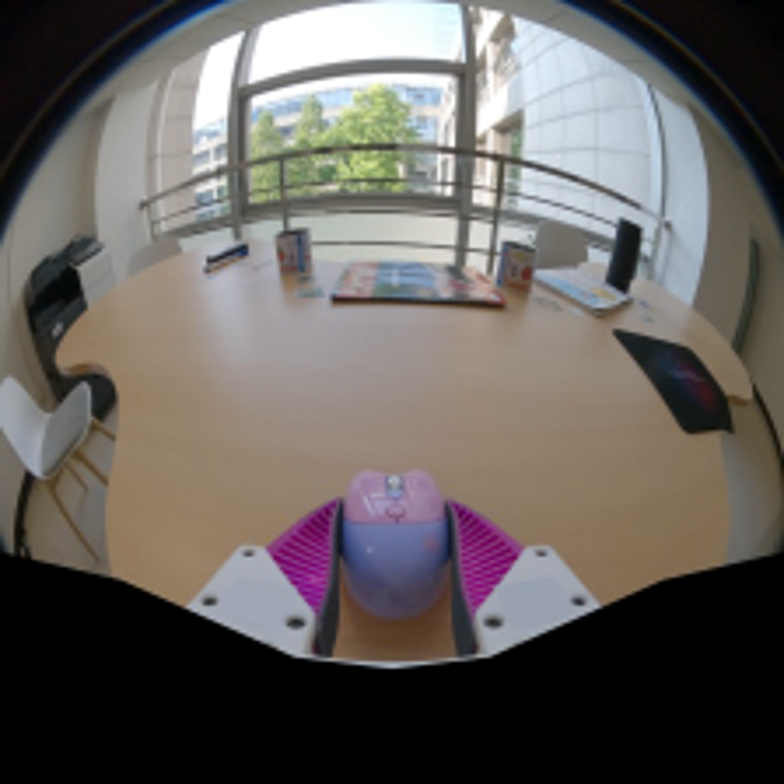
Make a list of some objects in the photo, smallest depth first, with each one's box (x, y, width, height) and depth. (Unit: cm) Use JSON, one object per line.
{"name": "colorful board game box", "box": [332, 259, 172, 49], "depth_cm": 51.8}
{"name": "white chair", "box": [536, 220, 52, 50], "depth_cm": 118.4}

